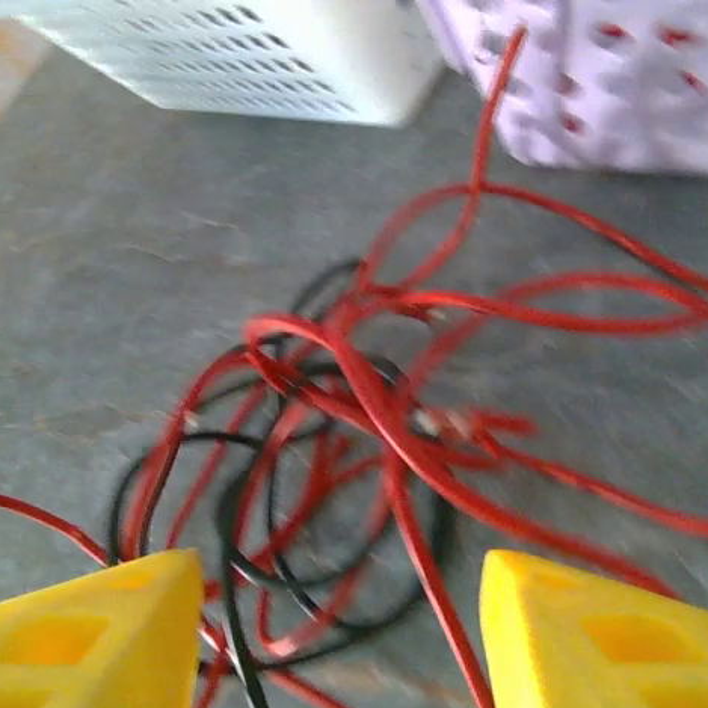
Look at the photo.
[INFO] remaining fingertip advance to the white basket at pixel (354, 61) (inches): 6.3
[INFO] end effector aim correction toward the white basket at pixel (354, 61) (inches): right: 0.2 / up: 3.0
